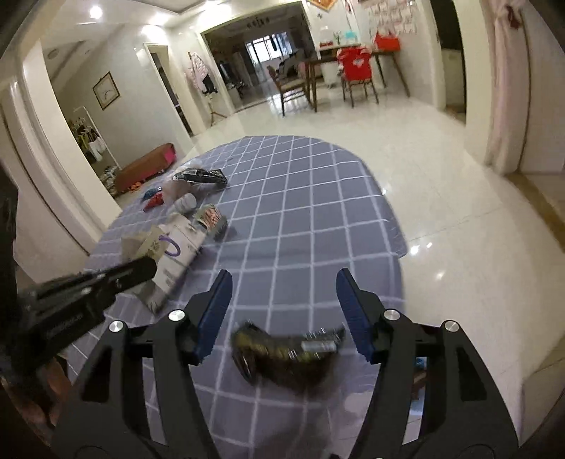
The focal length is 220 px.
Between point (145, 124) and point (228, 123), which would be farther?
point (228, 123)

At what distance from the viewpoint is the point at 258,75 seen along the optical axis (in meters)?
4.31

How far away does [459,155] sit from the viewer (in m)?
1.21

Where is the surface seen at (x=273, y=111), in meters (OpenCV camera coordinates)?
(-0.161, -1.710, 3.208)

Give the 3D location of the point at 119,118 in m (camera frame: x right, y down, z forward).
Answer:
(-2.452, -1.481, 2.311)

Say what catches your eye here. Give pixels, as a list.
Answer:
- dark snack wrapper (286, 350)

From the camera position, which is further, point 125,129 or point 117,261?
point 125,129

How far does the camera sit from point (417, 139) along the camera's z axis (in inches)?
58.98

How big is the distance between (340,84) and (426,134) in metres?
2.52

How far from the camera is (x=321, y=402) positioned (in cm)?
10.2

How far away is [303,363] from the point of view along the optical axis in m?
0.10

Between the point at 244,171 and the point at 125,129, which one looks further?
the point at 125,129

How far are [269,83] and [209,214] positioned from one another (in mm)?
5227

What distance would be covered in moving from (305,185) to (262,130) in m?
2.60

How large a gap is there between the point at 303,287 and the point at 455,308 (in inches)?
33.54

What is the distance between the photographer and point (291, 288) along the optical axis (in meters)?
0.17

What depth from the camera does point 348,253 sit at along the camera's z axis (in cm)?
17.5

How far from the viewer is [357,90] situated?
2.78 metres
